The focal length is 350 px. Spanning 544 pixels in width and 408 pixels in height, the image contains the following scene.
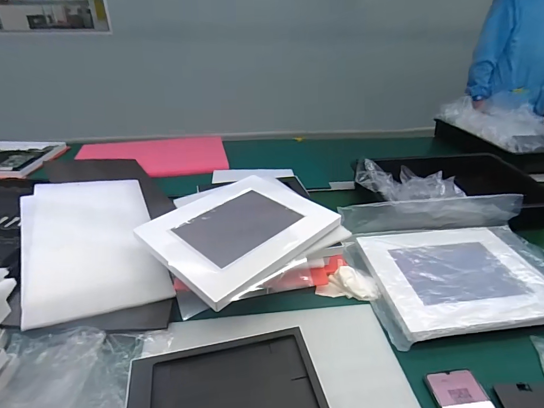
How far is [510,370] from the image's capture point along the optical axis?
1.636ft

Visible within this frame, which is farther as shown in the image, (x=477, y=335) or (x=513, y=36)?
(x=513, y=36)

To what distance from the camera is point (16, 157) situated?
1.107m

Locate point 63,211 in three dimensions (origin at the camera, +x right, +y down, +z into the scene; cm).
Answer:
(-42.5, 1.6, 70.4)

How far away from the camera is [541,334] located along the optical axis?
1.795 ft

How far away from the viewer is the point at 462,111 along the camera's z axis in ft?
4.154

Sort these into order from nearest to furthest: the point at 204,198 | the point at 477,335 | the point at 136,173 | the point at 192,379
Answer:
the point at 192,379, the point at 477,335, the point at 204,198, the point at 136,173

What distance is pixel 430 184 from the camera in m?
0.797

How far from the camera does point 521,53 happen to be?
4.964 feet

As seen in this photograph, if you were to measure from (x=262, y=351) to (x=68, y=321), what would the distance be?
0.981 ft

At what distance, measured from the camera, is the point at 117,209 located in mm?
746

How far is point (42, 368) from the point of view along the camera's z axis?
1.553ft

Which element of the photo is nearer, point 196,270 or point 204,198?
point 196,270

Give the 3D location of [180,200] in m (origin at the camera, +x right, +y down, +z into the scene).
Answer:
(-0.198, -0.006, 0.745)

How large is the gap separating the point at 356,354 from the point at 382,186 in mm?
413

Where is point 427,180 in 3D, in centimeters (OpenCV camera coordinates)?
(36.4, -5.6, 80.6)

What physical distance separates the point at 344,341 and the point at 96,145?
3.443ft

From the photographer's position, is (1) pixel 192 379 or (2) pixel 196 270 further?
(2) pixel 196 270

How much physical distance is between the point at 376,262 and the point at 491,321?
201 mm

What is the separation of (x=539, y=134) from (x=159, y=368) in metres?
1.197

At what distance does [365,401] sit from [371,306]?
0.550ft

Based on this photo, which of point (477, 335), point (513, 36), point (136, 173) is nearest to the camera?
point (477, 335)

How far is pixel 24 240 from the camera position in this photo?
65.0 cm
